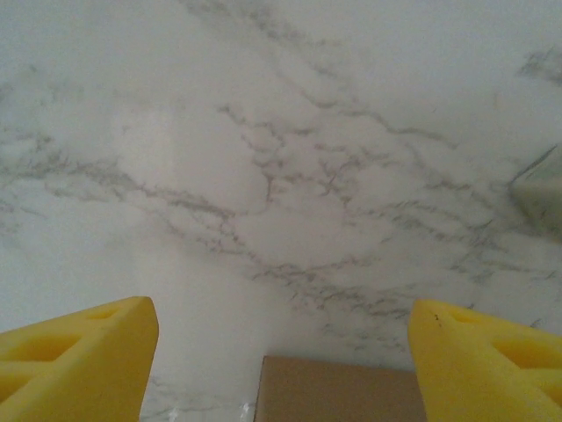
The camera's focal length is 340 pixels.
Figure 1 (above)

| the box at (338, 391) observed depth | 0.16 m. |
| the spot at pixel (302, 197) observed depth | 0.18 m. |
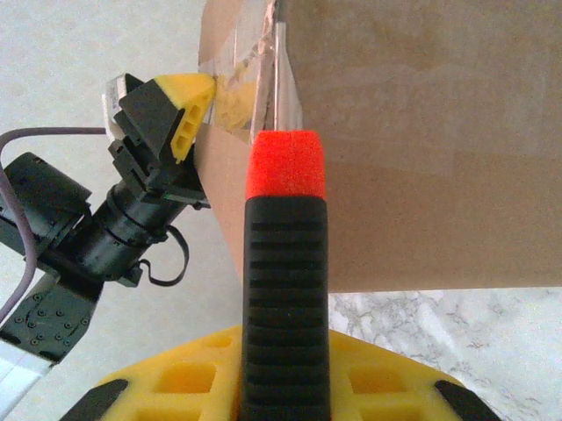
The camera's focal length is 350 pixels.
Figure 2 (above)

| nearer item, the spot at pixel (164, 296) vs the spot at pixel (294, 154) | The spot at pixel (294, 154). |
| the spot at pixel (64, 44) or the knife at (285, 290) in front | The knife at (285, 290). |
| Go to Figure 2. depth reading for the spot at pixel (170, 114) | 0.23 m. |
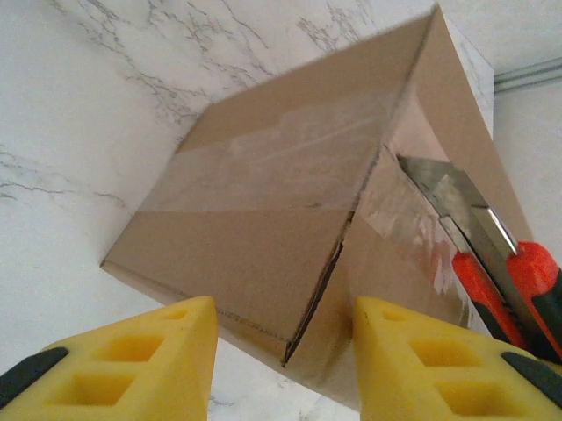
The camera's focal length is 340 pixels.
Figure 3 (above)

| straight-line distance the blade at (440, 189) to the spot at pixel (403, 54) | 0.05 m. |
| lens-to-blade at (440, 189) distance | 0.11 m. |
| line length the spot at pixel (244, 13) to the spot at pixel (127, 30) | 0.10 m. |
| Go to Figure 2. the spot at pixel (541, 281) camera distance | 0.13 m. |
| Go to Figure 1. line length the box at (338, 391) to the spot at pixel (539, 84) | 0.19 m. |
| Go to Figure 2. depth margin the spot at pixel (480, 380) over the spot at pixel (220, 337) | 0.13 m. |
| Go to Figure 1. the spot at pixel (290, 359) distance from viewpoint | 0.19 m. |
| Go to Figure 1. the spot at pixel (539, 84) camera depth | 0.18 m. |
